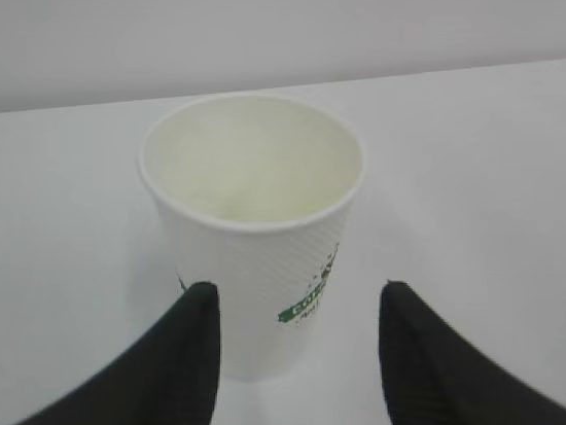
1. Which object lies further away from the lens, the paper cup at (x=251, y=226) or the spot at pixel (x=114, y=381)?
paper cup at (x=251, y=226)
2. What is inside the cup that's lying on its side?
The cup is upright, not on its side.
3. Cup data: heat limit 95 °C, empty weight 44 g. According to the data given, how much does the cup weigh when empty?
It weighs 44 g.
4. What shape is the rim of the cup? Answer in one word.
Round
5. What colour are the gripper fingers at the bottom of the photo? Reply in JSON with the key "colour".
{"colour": "black"}
